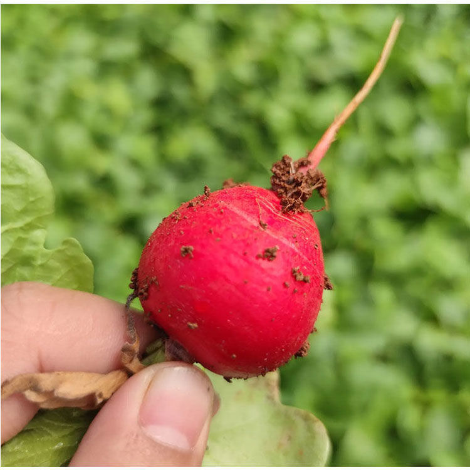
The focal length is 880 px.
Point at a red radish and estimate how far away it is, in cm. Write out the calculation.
Pixel: (244, 264)
Edge pixels: (188, 352), (399, 21)
Apparent size = √((399 - 188)² + (352 - 21)²) = 393 px
True size ≈ 6.8 cm
Distance from the camera = focal length · true size / apparent size = 880 · 6.8 / 393 = 15.2 cm
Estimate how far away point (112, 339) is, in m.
0.172
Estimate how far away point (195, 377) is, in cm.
16.0
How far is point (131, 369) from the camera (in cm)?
16.1
